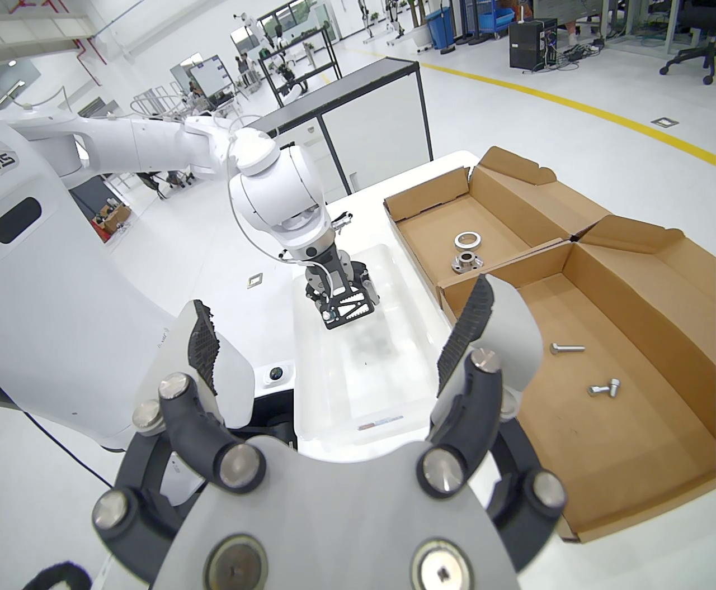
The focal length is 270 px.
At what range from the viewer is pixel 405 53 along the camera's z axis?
4.329 m

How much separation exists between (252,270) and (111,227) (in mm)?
3596

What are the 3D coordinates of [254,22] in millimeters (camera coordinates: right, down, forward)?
(-1618, -4678, 4514)

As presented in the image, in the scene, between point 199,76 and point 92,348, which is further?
point 199,76

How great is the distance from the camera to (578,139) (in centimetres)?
175.7

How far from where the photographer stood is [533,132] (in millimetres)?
2006

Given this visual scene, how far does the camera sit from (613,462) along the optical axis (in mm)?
261

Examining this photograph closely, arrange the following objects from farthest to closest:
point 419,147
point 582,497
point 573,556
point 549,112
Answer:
point 549,112
point 419,147
point 582,497
point 573,556

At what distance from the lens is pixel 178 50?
4.794 meters

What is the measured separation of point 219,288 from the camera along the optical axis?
218.8 cm

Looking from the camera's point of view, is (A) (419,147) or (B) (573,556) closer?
(B) (573,556)

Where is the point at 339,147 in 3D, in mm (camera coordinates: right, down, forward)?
(-27, -522, 1016)

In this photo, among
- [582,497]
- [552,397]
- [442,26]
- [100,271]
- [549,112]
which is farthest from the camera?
[442,26]

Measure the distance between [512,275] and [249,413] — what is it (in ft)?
1.764

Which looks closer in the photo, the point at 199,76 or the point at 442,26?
the point at 442,26

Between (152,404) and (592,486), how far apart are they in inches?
16.11

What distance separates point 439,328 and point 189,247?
3.197 m

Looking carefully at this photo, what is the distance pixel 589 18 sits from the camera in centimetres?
286.4

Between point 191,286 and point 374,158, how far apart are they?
2.060 meters

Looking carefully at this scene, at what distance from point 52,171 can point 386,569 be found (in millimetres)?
494

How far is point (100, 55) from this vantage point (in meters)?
4.663

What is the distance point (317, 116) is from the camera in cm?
91.7

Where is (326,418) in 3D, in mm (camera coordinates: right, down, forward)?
(-31, 212, 419)
